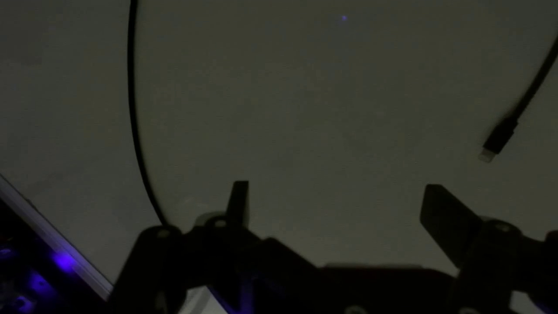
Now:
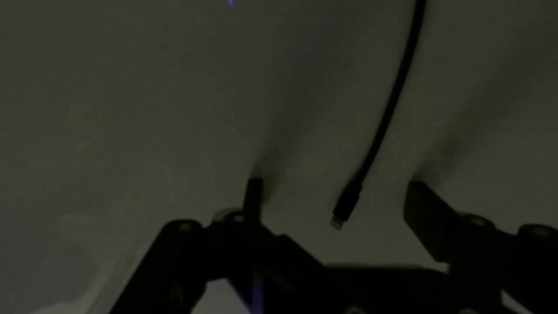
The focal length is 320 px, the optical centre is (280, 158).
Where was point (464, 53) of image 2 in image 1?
out of view
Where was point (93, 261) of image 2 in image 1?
[233, 158]
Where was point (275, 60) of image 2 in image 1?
out of view
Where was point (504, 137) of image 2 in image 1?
out of view
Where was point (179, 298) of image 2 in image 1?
on the gripper
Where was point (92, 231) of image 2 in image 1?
[234, 130]
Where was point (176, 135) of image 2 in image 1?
[300, 39]
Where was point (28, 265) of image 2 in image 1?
[188, 161]
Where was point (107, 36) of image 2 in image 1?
out of view
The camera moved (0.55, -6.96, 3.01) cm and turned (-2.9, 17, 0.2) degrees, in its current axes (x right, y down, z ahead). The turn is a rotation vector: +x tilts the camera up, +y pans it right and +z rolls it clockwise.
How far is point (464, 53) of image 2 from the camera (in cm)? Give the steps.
Match in image 1: out of view, so can't triangulate
Depth by eye ≈ 13.9 cm
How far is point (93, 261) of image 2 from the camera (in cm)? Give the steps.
Match in image 1: (233, 158)
Lens distortion: small
With the camera's turn undone = (233, 158) rotated by (2.9, -17, -0.2) degrees = (128, 141)
Parallax in y = 141 - 261 = -120 px
Pixels from centre = 141 - 158 = -17 px
Depth = (focal length * move down - pixels from centre * move ahead) / parallax = (320 * (-6.96) - (-17) * 3.01) / (-120) = (-2227.2 - (-51.17)) / (-120) = -2176.03 / (-120) = 18.1 cm
